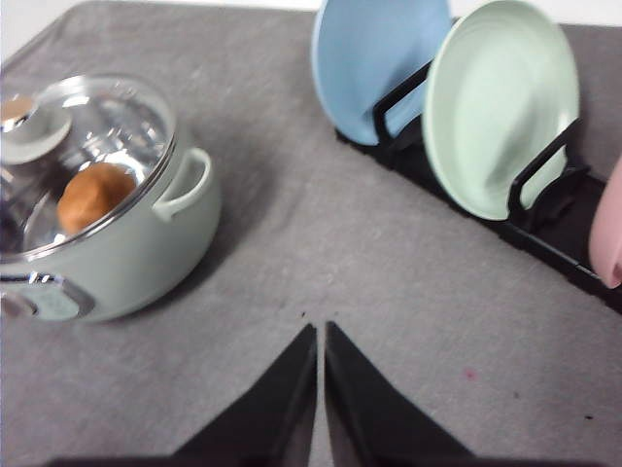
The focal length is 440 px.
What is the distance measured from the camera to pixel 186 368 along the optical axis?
1.364ft

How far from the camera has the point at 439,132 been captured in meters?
0.39

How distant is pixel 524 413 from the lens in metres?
0.35

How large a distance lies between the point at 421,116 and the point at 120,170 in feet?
1.14

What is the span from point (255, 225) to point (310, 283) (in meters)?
0.11

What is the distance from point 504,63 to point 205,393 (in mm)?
418

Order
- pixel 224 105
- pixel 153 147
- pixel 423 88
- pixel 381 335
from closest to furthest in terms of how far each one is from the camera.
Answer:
pixel 381 335, pixel 153 147, pixel 423 88, pixel 224 105

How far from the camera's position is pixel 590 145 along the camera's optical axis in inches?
19.50

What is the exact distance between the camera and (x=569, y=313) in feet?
1.28

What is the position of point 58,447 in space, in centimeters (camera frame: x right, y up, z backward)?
(-23.4, -19.3, -39.5)

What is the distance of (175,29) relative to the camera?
804 millimetres

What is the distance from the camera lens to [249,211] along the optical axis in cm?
52.0

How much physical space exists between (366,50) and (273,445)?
0.48 meters

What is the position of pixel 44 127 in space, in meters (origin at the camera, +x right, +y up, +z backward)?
(-0.238, 0.090, -0.381)

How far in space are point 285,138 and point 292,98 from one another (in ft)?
0.27

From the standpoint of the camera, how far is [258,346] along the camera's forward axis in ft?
1.37

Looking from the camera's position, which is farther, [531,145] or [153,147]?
[153,147]

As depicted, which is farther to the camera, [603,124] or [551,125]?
[603,124]

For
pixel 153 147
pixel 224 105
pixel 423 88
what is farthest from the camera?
pixel 224 105

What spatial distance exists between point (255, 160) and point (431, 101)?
26.6 cm

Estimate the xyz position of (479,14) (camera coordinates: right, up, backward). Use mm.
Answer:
(136, 185, -376)

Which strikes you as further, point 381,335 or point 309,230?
point 309,230

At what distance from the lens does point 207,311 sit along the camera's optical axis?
1.471ft
